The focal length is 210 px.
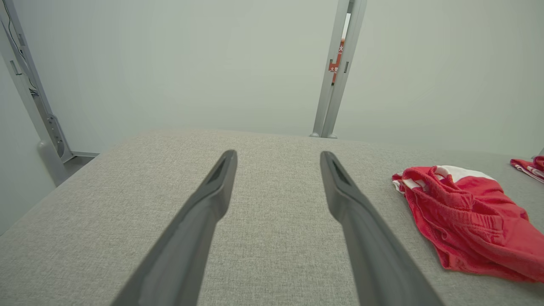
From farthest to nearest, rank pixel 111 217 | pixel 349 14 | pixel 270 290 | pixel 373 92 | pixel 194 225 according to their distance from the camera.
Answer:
1. pixel 373 92
2. pixel 349 14
3. pixel 111 217
4. pixel 270 290
5. pixel 194 225

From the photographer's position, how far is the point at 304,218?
0.827 feet

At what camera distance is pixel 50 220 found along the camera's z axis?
0.751ft

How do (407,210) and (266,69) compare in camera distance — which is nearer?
(407,210)

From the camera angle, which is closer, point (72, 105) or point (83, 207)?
point (83, 207)

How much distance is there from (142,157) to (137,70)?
18.46 inches

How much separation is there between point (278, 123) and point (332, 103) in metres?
0.204

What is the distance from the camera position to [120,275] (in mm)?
183

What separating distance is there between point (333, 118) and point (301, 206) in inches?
21.71

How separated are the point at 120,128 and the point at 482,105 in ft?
4.421

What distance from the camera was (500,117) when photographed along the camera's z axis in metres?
0.750

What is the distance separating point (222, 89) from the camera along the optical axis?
2.291 ft

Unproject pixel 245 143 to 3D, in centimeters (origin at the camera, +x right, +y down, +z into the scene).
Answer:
(-5.1, -0.7, 40.4)

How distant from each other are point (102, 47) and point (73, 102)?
24.8 centimetres

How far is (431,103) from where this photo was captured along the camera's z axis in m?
0.724

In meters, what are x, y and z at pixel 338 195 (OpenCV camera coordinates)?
(0.026, 0.019, 0.081)

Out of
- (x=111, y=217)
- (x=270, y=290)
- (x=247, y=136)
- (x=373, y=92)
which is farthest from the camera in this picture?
(x=373, y=92)

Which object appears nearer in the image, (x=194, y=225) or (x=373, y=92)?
(x=194, y=225)

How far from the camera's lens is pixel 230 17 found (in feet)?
1.951

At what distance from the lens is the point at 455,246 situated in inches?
8.47

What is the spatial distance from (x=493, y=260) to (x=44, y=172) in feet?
3.177

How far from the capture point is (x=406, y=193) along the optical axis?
0.282 m

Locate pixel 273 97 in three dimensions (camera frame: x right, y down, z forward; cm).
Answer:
(0.7, -16.9, 71.3)
